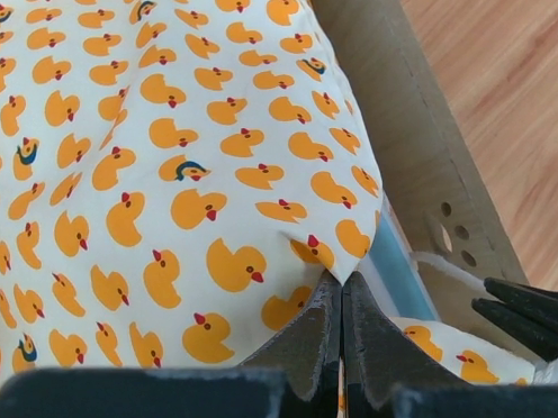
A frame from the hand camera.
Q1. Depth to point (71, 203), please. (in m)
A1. 0.177 m

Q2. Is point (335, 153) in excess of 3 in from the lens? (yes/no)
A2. yes

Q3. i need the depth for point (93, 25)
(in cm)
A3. 23.2 cm

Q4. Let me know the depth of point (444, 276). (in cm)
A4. 30.8 cm

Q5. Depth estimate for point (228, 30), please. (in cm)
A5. 21.1 cm

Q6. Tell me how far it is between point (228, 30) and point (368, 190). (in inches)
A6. 3.9 in

